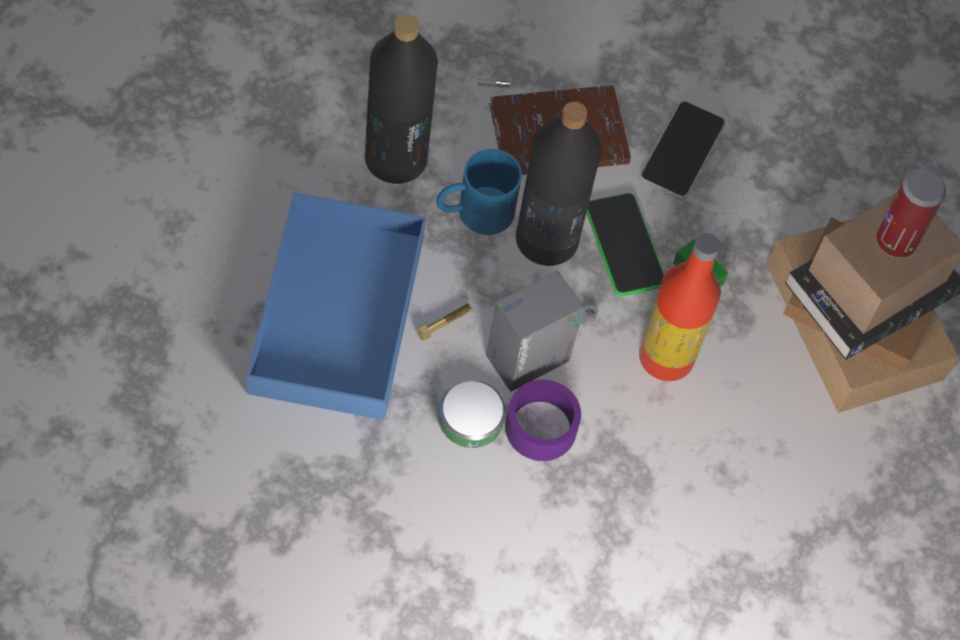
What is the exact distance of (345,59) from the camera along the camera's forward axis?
2.858 metres

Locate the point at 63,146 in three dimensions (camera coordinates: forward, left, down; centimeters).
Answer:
(275.2, 57.4, -23.9)

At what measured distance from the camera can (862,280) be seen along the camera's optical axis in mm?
2499

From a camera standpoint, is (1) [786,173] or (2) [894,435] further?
(1) [786,173]

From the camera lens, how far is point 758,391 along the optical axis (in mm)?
2661

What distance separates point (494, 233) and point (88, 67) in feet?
2.047

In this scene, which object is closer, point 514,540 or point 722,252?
point 514,540

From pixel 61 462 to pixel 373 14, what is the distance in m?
0.815

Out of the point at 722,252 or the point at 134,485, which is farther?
the point at 722,252

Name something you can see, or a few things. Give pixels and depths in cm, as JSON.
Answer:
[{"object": "bottle", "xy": [400, 103], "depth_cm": 259.2}, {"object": "can", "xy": [911, 213], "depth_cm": 242.1}]

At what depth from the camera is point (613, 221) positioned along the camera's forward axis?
2757mm

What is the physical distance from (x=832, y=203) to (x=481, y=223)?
19.84 inches

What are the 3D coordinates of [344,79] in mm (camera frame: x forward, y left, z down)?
(2842, 193, -342)

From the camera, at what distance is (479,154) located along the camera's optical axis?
105.88 inches

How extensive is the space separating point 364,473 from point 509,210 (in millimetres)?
418

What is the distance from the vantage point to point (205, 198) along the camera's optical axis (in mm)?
2732

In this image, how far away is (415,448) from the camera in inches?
101.67

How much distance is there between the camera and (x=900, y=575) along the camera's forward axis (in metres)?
2.554
